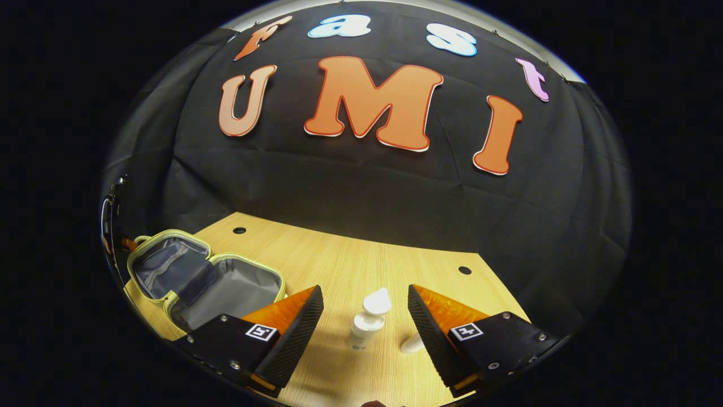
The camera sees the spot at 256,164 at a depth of 51.6 cm.
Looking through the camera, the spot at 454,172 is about 47.8 cm away.
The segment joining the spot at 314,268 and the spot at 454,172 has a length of 50.6 cm.
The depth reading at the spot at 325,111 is 42.3 cm.
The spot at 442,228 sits 58.5 cm from the camera.
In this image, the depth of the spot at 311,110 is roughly 42.4 cm.
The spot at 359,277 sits 46.0 cm from the camera.
